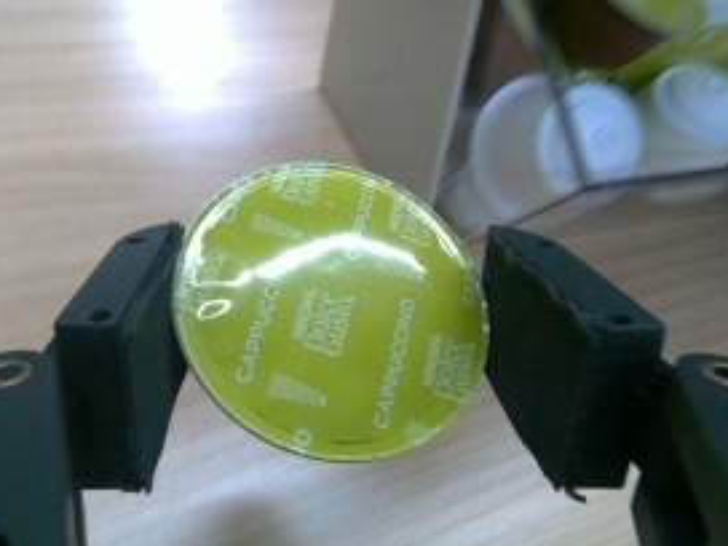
### Point to a coffee capsule.
(330, 311)

### Let me know the depth of the spot at (311, 116). Give it in millimetres.
That's 291 mm.

